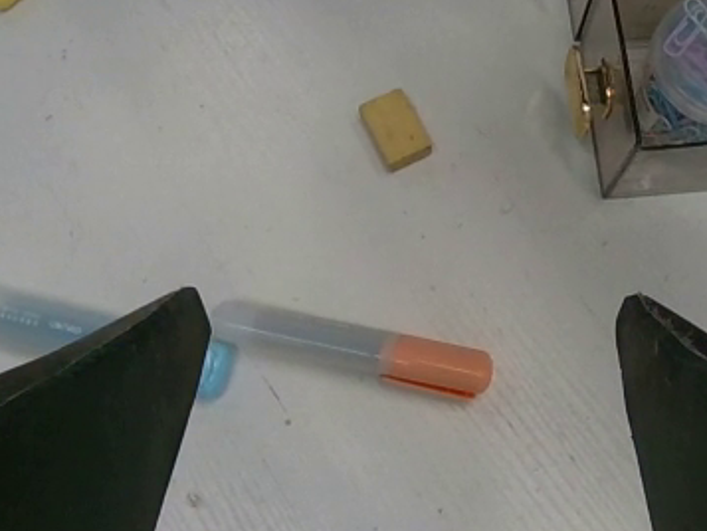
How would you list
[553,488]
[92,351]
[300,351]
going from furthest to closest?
[300,351] → [553,488] → [92,351]

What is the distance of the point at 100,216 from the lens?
365 millimetres

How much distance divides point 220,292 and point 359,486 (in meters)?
0.103

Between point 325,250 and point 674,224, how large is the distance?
0.158 meters

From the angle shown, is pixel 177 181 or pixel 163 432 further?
pixel 177 181

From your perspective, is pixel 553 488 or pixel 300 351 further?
pixel 300 351

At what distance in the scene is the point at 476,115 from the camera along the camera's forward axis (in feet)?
1.179

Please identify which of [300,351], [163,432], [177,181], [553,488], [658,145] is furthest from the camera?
[177,181]

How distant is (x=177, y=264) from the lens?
0.356 meters

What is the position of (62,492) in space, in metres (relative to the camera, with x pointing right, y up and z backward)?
(-0.036, -0.028, -0.102)

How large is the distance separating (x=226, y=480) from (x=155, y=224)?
11.7 centimetres

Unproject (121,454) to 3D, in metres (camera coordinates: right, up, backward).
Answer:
(-0.034, -0.028, -0.119)

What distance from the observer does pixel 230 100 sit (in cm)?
37.4

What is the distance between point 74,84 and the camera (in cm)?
38.4

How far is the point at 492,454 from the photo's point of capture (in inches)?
12.64

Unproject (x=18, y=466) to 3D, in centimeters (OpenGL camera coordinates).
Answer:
(-3.7, -2.2, -9.2)

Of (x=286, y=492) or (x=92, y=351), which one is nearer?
(x=92, y=351)

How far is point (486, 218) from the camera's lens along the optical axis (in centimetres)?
34.6

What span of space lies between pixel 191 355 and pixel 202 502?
0.651 feet

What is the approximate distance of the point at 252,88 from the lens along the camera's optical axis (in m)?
0.374

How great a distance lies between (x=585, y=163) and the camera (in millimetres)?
348

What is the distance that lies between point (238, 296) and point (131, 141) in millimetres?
92

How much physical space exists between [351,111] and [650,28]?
0.140 m
